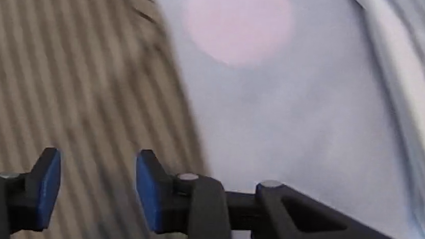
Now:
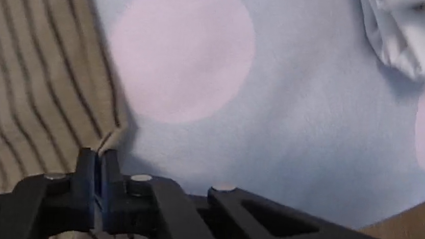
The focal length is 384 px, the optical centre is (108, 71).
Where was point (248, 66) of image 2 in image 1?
out of view
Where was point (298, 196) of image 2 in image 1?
out of view
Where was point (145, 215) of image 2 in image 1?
on the gripper
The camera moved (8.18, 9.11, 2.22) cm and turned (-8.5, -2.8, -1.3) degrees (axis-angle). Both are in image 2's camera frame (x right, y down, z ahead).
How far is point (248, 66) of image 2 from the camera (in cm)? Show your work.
Same point in image 1: out of view, so can't triangulate
Depth by eye ≈ 17.6 cm
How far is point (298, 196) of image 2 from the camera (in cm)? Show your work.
Same point in image 1: out of view, so can't triangulate
Depth by eye ≈ 16.8 cm
